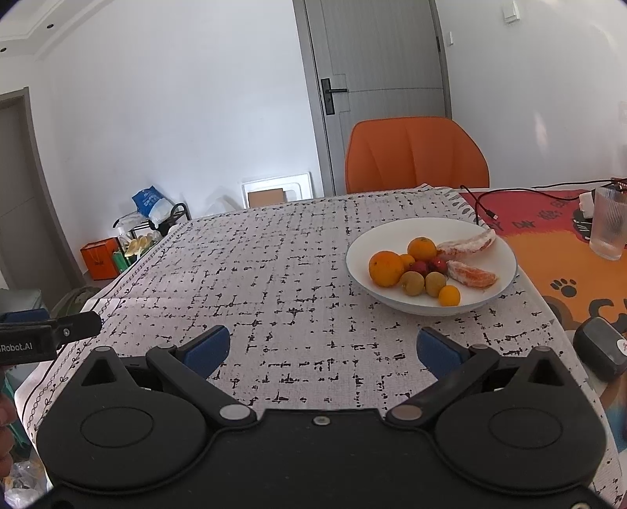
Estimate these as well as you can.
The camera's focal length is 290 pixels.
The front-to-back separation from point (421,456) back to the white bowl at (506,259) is 0.25 m.
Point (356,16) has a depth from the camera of 1.30 m.
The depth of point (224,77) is 1.51 m.
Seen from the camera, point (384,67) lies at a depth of 1.45 m.
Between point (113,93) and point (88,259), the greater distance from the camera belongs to point (88,259).
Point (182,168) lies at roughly 1.82 m from the camera.
